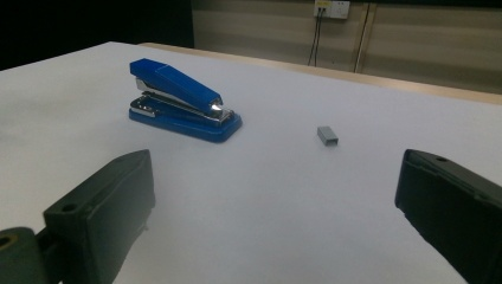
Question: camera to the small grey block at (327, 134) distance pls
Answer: About 0.258m.

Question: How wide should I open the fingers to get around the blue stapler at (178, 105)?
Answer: About 0.059m.

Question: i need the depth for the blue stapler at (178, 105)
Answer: About 0.279m.

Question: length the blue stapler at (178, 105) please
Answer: About 0.123m.

